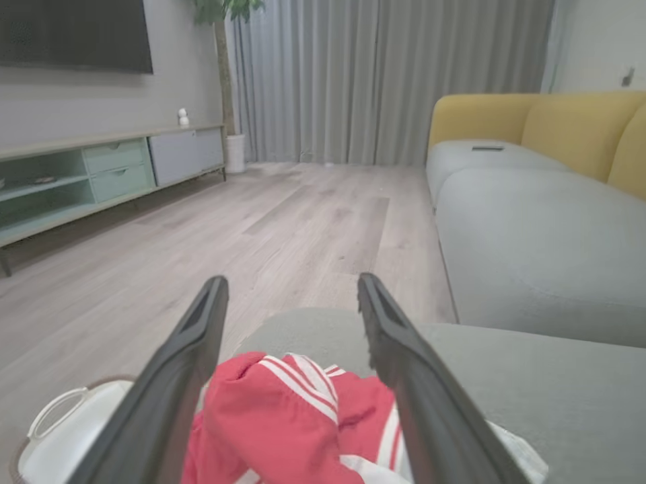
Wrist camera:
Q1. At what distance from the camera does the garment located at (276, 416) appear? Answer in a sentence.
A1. Its depth is about 0.21 meters.

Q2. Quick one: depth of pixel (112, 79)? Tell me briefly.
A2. 2.10 meters from the camera.

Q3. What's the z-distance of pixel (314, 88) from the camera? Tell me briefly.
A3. 3.61 meters.

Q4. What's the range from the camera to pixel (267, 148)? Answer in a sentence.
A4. I'd say 3.96 meters.

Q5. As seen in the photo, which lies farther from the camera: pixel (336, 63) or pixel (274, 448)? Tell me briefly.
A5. Pixel (336, 63), I'd say.

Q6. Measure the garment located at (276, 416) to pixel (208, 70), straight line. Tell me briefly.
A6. roughly 3.63 meters

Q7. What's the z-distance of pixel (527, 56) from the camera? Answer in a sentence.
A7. The depth is 3.15 meters.

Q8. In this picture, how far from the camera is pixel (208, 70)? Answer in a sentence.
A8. Pixel (208, 70) sits about 3.17 meters away.

